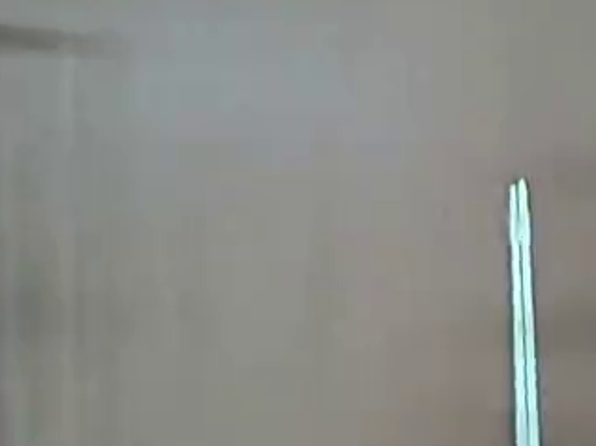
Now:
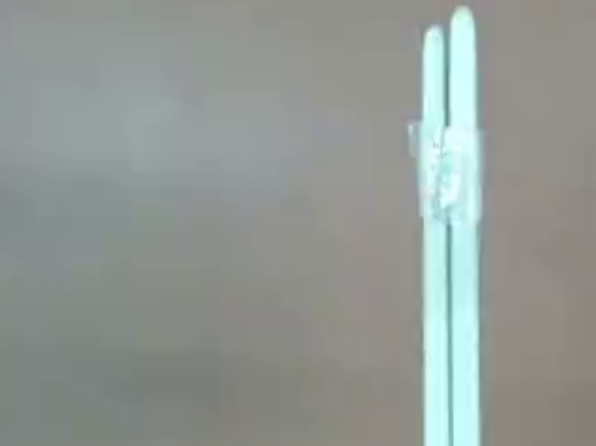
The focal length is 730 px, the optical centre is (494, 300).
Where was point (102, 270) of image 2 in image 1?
[571, 213]
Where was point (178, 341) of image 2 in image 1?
out of view
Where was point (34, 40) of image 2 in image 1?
[536, 56]
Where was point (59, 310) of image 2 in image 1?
[539, 241]
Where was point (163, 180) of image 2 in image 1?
out of view
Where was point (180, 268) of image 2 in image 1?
out of view
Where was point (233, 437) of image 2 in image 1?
out of view
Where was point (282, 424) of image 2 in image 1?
out of view
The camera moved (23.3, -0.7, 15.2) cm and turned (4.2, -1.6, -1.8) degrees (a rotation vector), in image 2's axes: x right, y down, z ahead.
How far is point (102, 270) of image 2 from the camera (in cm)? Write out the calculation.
Same point in image 1: (571, 213)
Lens distortion: small
Without the rotation = (571, 213) rotated by (-4.2, 1.6, 1.8) degrees = (593, 269)
Disparity in x = 593 − 102 = 491 px
Pixels from centre = 593 − 494 = 99 px
Depth = (focal length × move right − pixels from centre × move ahead) ÷ disparity = (730 × 23.3 − 99 × 15.2) ÷ 491 = (17009 − 1504.8) ÷ 491 = 15504.2 ÷ 491 = 31.6 cm
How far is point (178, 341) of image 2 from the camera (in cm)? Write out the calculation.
Same point in image 1: out of view, so can't triangulate
Depth ≈ 31.6 cm
